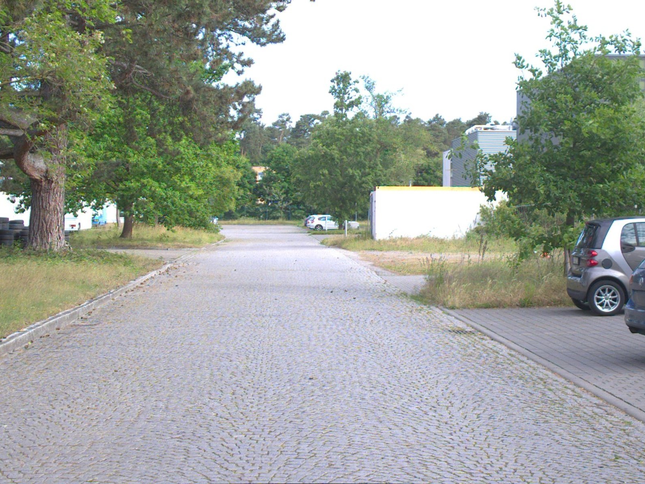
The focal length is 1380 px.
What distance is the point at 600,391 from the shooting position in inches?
515

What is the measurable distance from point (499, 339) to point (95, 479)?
37.1 ft

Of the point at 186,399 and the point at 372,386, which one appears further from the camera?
the point at 372,386

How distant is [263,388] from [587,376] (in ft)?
12.9

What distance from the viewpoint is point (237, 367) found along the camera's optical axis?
544 inches

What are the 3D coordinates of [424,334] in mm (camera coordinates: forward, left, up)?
(18486, -1369, -1223)

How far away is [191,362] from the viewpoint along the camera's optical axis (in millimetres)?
14179

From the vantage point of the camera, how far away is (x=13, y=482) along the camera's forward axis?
7944 mm

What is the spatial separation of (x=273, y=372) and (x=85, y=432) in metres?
3.95

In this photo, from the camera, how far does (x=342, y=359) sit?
14871mm

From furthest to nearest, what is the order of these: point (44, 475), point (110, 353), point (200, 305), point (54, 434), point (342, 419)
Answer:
point (200, 305), point (110, 353), point (342, 419), point (54, 434), point (44, 475)

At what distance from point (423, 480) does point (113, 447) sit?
2.17 metres

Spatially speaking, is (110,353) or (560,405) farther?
(110,353)

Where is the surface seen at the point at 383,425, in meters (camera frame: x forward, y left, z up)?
(9.98, -0.44, -1.32)

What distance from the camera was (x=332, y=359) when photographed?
583 inches

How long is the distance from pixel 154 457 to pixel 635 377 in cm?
684

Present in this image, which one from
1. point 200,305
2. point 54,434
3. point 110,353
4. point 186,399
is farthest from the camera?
point 200,305

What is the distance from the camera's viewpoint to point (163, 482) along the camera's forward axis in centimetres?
782

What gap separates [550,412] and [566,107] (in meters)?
16.0

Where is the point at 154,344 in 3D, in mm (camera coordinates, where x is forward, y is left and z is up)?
(16443, 2001, -1211)

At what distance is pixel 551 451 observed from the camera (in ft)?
30.4

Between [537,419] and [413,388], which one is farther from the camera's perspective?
[413,388]

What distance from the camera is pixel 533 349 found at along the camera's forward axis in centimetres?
1705
